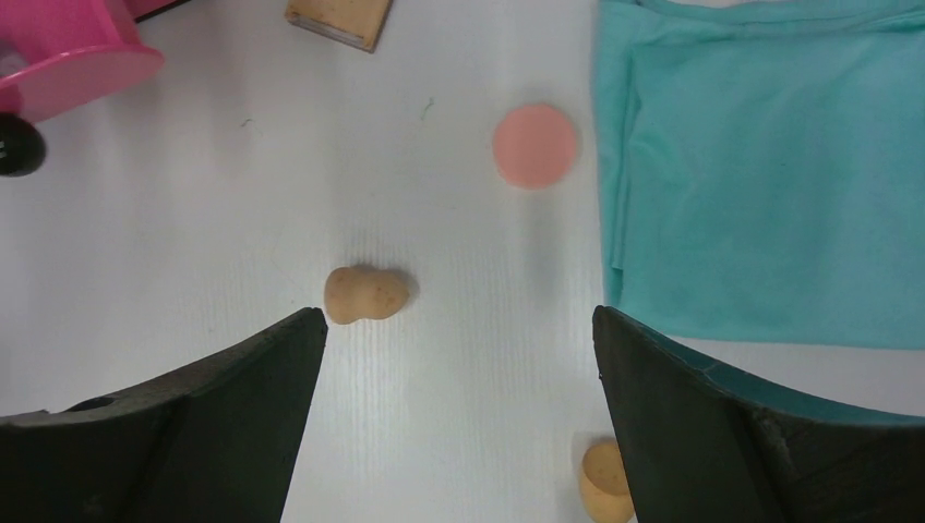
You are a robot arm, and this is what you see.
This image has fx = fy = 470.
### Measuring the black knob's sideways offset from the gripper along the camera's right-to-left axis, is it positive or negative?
Positive

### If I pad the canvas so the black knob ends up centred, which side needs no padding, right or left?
Right

